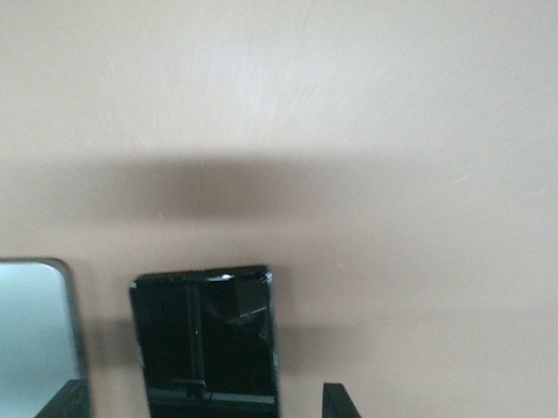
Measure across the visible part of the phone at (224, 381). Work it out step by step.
True size ≈ 6.7 cm
Edge pixels: (145, 387), (277, 377)
Apparent size = sqrt((277 - 145)^2 + (387 - 377)^2) = 132 px
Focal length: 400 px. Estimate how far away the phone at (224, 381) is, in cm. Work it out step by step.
Distance = focal length * true size / apparent size = 400 * 6.7 / 132 = 20.3 cm
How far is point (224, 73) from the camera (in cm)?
17.2
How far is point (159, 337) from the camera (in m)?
0.193
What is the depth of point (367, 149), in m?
0.178
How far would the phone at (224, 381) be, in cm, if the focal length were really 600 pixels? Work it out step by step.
Distance = focal length * true size / apparent size = 600 * 6.7 / 132 = 30.5 cm
